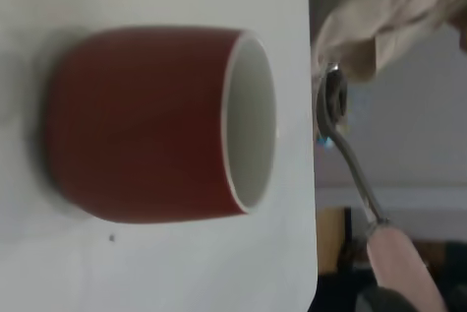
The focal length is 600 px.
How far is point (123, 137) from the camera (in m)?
0.248
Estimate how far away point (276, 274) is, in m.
0.674
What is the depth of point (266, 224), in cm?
63.3
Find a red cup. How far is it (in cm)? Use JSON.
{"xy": [159, 124], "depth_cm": 24.0}
